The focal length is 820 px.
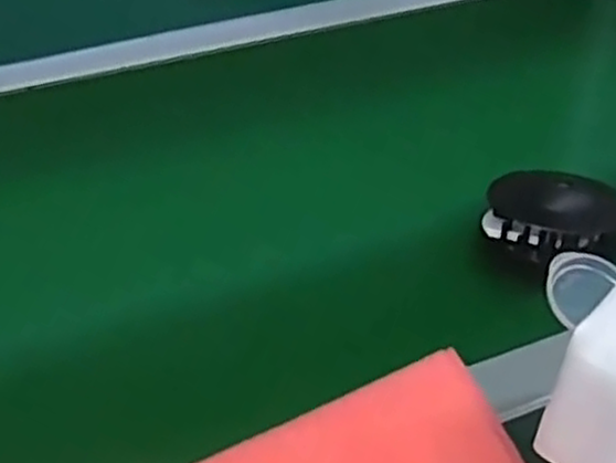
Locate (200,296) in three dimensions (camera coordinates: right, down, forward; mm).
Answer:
(-107, 65, 831)

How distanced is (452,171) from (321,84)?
0.596 ft

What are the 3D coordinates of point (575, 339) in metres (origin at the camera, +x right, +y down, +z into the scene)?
(0.115, 0.046, 0.342)

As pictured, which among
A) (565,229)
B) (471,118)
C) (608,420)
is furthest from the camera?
(471,118)

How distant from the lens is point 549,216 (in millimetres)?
525

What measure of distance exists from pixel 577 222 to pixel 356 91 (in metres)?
0.387

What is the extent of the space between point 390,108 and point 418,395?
483mm

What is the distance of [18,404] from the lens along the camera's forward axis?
77.0 cm

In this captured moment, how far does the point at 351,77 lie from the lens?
2.772 ft

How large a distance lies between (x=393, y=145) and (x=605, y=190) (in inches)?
15.17

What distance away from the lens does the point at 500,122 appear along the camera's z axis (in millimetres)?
885

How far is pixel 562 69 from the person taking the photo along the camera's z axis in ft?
2.878

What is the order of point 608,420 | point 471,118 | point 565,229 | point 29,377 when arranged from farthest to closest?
1. point 471,118
2. point 29,377
3. point 565,229
4. point 608,420

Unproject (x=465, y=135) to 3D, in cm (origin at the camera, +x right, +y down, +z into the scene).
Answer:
(17.3, -10.6, 89.0)

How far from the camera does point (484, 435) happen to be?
0.426 metres

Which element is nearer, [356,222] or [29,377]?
[29,377]

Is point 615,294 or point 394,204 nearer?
point 615,294

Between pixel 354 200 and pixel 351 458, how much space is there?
514mm

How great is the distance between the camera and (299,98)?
2.756 feet

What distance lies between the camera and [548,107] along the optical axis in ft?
2.917

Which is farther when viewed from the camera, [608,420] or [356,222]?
[356,222]

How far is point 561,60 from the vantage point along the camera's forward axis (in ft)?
2.863

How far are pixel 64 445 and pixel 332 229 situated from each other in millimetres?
351
